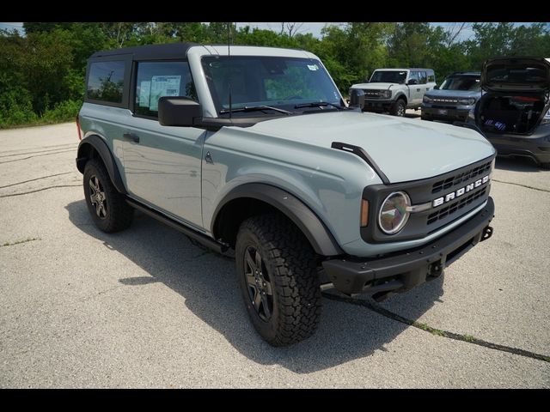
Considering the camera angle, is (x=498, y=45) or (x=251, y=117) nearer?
(x=251, y=117)

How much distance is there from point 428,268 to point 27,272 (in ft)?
11.6

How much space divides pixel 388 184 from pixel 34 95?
1966 centimetres

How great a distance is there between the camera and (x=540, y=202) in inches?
231

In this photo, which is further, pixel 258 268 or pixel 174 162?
pixel 174 162

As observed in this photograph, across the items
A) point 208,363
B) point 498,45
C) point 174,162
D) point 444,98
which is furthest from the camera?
point 498,45

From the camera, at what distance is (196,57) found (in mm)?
3211

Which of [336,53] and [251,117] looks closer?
[251,117]

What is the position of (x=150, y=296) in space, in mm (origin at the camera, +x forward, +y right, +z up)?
(3439, -1030, -752)

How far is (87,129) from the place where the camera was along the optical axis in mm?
4746

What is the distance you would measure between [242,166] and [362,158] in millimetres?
852

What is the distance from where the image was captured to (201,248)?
438 centimetres

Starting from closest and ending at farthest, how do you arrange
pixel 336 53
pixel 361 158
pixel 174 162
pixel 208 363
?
pixel 361 158 < pixel 208 363 < pixel 174 162 < pixel 336 53

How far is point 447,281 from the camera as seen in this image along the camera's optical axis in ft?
12.0

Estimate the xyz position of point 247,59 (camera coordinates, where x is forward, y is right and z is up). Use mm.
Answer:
(3404, -229, 1203)

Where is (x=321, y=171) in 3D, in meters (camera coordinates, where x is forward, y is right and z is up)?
(2.32, 0.26, 0.20)

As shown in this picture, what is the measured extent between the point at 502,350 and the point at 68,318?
3.10 meters

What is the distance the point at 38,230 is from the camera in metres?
4.94

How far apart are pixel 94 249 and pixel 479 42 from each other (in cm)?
4487

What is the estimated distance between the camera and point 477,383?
2469 mm

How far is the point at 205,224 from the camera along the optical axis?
3.19 meters

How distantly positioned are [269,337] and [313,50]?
25.4m

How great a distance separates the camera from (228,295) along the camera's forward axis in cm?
346
